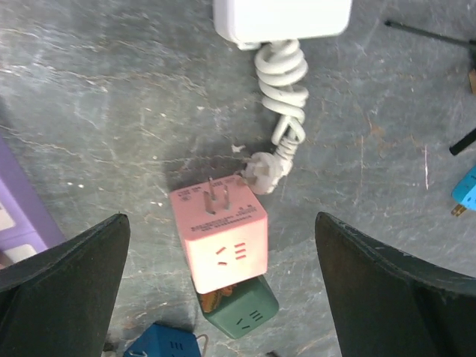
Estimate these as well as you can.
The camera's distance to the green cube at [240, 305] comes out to 10.8 inches.
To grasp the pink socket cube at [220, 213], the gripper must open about 2.4 inches.
